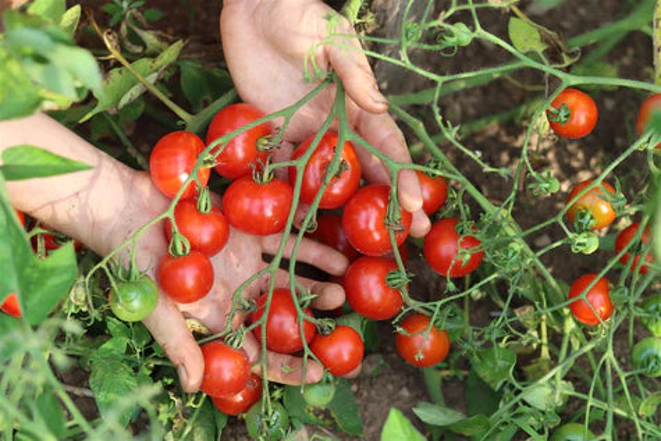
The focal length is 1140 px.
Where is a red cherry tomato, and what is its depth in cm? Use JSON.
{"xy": [320, 169], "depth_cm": 72.2}
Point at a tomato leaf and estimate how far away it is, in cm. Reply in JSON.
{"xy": [130, 84], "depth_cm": 74.8}
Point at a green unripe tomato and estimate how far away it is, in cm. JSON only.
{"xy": [134, 299], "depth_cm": 66.5}
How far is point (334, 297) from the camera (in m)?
0.753
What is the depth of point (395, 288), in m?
0.730
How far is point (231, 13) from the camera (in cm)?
77.6
